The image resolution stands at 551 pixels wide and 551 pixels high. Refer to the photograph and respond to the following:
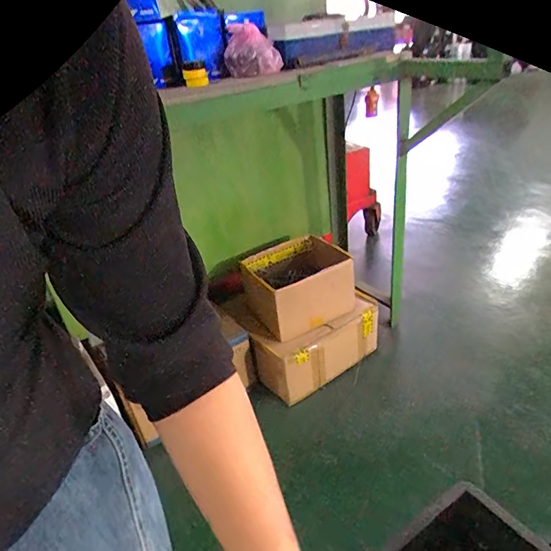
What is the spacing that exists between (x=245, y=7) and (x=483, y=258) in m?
1.619

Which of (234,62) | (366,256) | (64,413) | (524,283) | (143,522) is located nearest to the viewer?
(64,413)

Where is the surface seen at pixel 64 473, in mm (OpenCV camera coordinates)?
(-164, 154, 338)

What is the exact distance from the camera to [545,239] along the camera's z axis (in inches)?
86.17

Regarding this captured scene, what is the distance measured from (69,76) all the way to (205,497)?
29.8 cm

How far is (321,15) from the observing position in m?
1.195

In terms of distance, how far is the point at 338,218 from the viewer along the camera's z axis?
164.8 cm

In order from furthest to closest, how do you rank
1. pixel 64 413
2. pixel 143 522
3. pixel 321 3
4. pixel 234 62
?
pixel 321 3 → pixel 234 62 → pixel 143 522 → pixel 64 413

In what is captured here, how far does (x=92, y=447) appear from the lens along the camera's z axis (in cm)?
37.9

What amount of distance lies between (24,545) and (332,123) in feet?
4.457

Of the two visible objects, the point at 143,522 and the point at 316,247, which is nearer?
the point at 143,522

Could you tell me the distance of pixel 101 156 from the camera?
0.269 metres

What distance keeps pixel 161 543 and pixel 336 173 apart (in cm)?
130.0

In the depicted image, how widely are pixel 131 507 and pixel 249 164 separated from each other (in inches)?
54.25

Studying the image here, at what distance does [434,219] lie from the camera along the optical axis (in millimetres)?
2575

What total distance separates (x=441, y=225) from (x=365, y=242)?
0.645 metres

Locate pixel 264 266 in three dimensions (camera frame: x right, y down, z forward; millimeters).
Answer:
(-36, -31, 1485)

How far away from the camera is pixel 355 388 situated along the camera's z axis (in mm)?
1445

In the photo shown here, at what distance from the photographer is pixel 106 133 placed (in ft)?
0.858

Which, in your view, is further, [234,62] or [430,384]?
[430,384]

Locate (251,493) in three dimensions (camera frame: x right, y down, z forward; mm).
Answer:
(-17, 155, 311)

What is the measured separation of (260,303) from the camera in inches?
55.22
